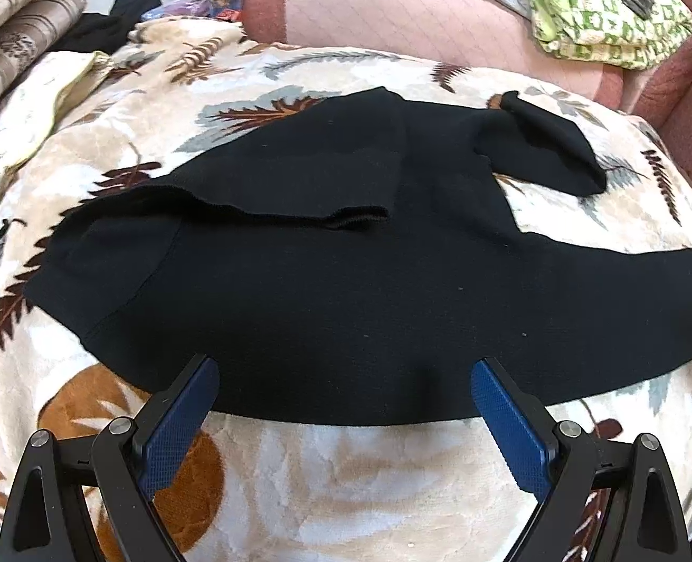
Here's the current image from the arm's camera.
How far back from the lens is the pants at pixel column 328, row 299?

15.5 cm

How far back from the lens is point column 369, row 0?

39.2 cm

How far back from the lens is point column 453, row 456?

12.7 cm

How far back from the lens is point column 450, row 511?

11.3 cm

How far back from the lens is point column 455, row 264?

17.6 cm

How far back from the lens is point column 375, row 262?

16.7 cm

